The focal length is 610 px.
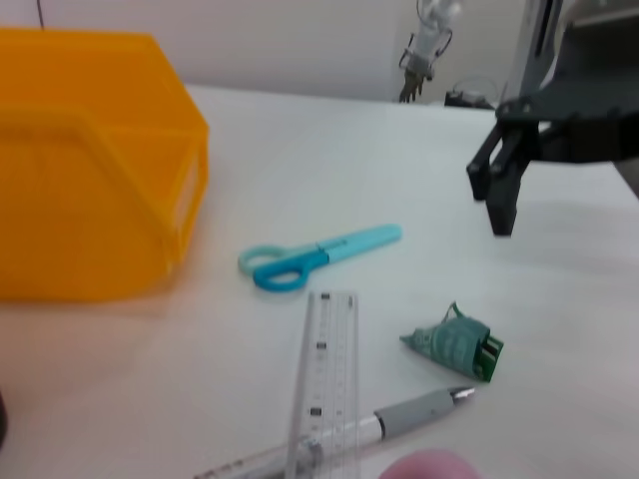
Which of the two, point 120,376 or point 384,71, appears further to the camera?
point 384,71

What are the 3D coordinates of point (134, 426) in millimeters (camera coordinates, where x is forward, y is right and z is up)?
(279, -81, -84)

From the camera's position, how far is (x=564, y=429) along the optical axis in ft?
0.951

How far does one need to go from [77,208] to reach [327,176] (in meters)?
0.242

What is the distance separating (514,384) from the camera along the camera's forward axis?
0.313 metres

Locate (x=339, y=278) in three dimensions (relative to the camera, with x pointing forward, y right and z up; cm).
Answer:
(38.4, 1.7, -2.3)

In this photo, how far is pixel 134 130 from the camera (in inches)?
16.38

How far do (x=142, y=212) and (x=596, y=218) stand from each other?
1.120 feet

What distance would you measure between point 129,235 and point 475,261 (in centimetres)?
22.4

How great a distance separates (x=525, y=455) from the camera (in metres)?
0.276

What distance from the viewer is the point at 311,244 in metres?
0.408

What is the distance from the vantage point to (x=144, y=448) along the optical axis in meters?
0.269

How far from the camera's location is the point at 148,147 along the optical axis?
417 millimetres

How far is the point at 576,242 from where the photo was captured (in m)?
0.436

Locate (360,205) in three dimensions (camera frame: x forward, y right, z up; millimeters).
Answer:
(469, 37, 29)

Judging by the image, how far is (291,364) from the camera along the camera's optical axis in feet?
1.042

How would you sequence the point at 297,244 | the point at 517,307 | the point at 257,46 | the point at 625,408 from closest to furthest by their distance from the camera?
the point at 625,408 < the point at 517,307 < the point at 297,244 < the point at 257,46

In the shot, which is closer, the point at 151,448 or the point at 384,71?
the point at 151,448

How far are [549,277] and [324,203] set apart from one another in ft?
0.558

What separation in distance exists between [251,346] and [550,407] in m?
0.154

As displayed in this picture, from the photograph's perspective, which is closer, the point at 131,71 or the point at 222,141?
the point at 131,71

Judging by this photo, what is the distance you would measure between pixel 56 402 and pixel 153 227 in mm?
95

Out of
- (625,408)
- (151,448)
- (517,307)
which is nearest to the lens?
(151,448)
